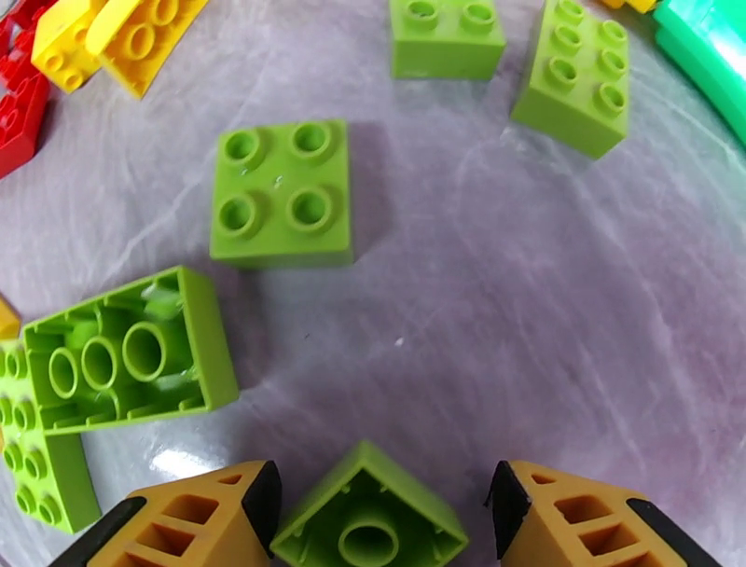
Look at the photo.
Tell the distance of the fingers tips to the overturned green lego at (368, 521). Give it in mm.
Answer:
19 millimeters.
